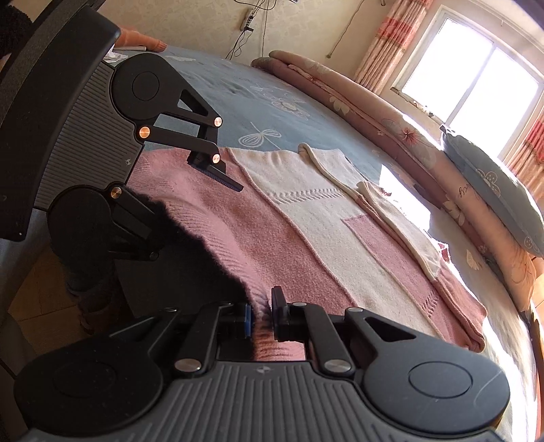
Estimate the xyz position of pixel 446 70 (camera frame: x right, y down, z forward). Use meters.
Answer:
(1.980, -1.760, 1.750)

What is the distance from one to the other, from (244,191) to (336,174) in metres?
0.244

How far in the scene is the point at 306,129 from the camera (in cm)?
61.8

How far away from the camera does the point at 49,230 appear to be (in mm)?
104

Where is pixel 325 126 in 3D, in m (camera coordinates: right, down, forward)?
(0.202, -0.349, 0.755)

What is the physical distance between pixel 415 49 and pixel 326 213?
2.927m

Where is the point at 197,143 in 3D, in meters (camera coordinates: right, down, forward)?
(-0.045, -0.061, 0.162)

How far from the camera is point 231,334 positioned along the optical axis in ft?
0.301

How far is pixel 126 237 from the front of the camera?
0.146m

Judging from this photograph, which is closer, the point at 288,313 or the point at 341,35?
the point at 288,313

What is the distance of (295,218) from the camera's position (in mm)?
289

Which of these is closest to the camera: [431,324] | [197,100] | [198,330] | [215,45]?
[198,330]

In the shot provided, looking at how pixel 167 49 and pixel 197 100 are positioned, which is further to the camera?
pixel 167 49

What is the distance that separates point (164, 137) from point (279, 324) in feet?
0.413

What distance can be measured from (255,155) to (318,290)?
0.221m

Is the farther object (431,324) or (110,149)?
(431,324)

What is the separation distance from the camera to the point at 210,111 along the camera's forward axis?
0.158 meters

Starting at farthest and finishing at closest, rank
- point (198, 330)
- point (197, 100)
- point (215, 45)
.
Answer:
point (215, 45) > point (197, 100) > point (198, 330)

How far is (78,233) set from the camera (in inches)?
4.70

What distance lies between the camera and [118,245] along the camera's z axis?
144 mm

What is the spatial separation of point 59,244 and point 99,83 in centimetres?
9.2

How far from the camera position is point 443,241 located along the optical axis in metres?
0.548

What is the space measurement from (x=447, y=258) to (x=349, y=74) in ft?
8.968
